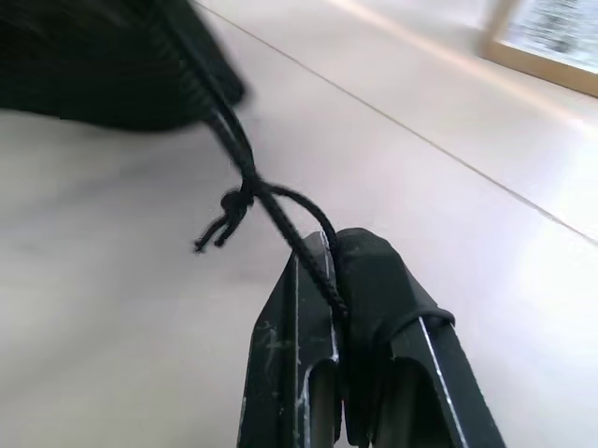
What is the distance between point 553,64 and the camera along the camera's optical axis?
284 mm

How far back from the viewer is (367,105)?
0.242m

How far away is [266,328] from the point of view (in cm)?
6.2

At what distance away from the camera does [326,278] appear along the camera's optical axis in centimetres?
6.8

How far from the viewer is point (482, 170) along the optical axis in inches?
8.20

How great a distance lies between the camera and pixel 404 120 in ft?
0.764

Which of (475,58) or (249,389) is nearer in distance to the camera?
(249,389)

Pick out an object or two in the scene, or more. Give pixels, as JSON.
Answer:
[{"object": "drawstring cord", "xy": [245, 176]}]

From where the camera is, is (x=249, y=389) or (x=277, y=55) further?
(x=277, y=55)

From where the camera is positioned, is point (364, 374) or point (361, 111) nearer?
point (364, 374)

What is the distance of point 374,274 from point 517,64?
311 mm

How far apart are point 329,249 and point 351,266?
1.1 cm

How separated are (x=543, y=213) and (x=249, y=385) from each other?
0.196 m

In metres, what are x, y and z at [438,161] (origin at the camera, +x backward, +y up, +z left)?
(-0.211, 0.035, -0.082)

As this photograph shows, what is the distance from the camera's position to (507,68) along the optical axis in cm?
29.8

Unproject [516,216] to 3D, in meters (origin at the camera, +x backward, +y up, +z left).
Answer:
(-0.189, 0.004, -0.114)

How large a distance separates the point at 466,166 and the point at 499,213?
36mm

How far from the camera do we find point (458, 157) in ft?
0.699
